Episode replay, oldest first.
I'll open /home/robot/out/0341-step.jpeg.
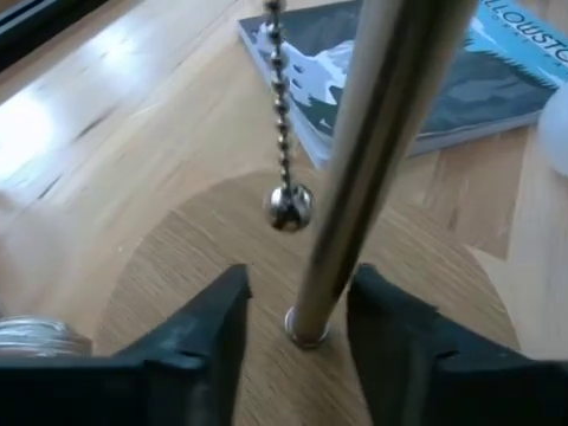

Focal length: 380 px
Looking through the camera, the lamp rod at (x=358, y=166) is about 6.4 cm away.
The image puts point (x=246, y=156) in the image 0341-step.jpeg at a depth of 21.6 cm.
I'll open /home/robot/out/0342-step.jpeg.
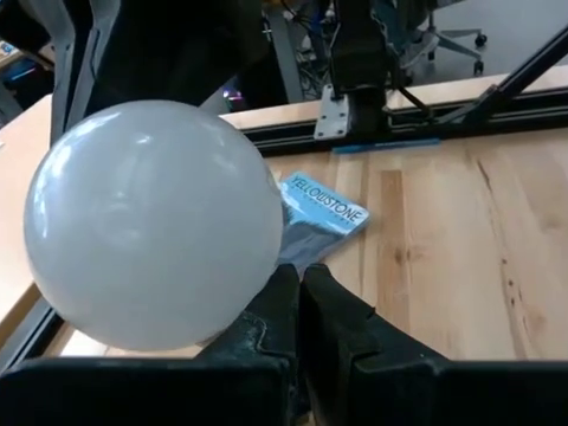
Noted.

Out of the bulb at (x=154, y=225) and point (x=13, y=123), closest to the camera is the bulb at (x=154, y=225).
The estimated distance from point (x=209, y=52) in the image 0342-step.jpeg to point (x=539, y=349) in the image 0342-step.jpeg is 33.5 cm.
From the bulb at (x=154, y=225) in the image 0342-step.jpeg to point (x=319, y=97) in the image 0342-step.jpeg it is 248.1 cm.
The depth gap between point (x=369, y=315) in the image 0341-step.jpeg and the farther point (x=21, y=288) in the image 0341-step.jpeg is 7.9 cm.
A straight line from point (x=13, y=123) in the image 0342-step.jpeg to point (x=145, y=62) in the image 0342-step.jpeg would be 146.3 cm long.
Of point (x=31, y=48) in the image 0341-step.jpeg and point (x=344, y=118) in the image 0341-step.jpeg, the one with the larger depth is point (x=31, y=48) in the image 0341-step.jpeg.
